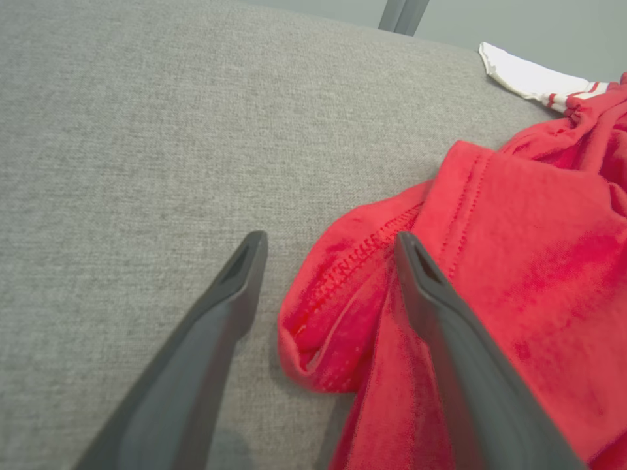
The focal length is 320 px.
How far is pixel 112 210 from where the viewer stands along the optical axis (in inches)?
4.35

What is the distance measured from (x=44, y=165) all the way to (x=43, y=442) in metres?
0.091

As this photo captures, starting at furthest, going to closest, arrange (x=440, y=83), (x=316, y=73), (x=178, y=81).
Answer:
(x=440, y=83) → (x=316, y=73) → (x=178, y=81)

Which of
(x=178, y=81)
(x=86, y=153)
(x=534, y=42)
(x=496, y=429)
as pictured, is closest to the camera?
(x=496, y=429)

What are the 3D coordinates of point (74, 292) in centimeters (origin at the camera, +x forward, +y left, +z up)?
(9.5, 7.1, -1.7)

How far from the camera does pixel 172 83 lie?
152 mm

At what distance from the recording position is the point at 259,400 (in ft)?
0.297

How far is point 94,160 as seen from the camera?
0.119m

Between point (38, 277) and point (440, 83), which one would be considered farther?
point (440, 83)

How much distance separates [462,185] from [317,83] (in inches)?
4.06

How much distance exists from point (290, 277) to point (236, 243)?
0.023 metres

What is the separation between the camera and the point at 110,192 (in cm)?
11.4

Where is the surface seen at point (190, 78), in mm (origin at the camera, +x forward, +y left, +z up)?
(157, 62, 80)

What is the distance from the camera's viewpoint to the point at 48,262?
0.097 meters

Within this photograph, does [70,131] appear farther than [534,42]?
No

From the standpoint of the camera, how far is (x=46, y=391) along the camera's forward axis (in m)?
0.081

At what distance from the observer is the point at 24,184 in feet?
0.358

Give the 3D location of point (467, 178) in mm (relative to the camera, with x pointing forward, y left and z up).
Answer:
(124, -62, 23)

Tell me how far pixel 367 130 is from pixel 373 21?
1.583 feet

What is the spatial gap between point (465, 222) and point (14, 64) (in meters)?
0.209

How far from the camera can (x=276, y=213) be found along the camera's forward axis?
0.123m

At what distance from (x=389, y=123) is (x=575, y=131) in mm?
108

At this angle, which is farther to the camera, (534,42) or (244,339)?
(534,42)
